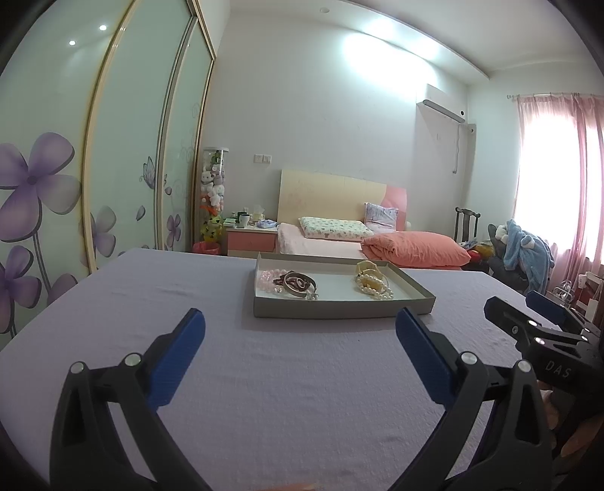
What's the distance from my viewpoint to the spot at <136, 341>?
A) 1.011 m
B) 0.609 m
C) 0.367 m
D) 0.221 m
D)

does the camera sit more than 0.55 m from the spot at <108, 240>
A) No
B) Yes
B)

Distance of the spot at <136, 341> relative to the spot at <352, 158>?
A) 2.516 m
B) 1.512 m
A)

Can you tell how far the spot at <191, 405> is from the camera?
A) 0.082 m
B) 0.162 m
B)

The spot at <222, 238> vs the spot at <177, 120>, which is nearer the lens?
A) the spot at <222, 238>
B) the spot at <177, 120>
B)

